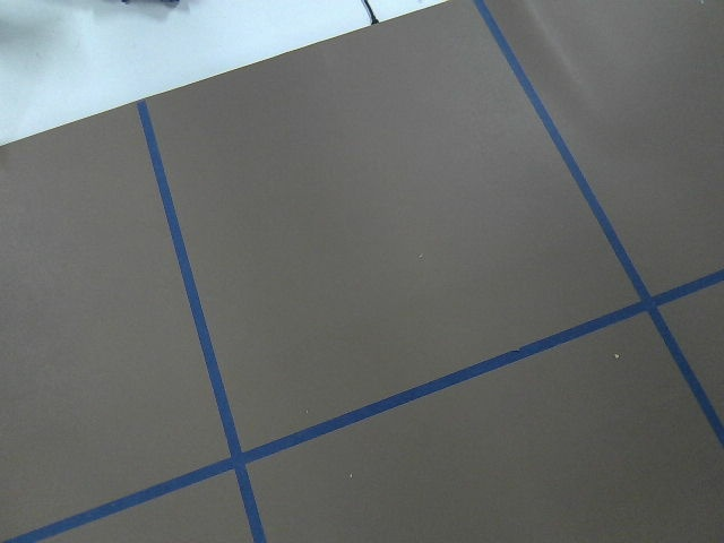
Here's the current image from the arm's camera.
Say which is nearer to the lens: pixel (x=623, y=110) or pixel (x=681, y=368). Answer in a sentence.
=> Looking at pixel (x=623, y=110) and pixel (x=681, y=368), the camera sits closer to pixel (x=681, y=368).
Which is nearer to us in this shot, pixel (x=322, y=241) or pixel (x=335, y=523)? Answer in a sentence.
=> For pixel (x=322, y=241) versus pixel (x=335, y=523), closer to the camera is pixel (x=335, y=523).
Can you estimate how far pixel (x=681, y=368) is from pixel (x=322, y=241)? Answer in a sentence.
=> The distance separating pixel (x=322, y=241) and pixel (x=681, y=368) is roughly 35.3 centimetres.
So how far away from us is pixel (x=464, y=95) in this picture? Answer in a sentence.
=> From the viewpoint of this photo, pixel (x=464, y=95) is 57.3 centimetres away.
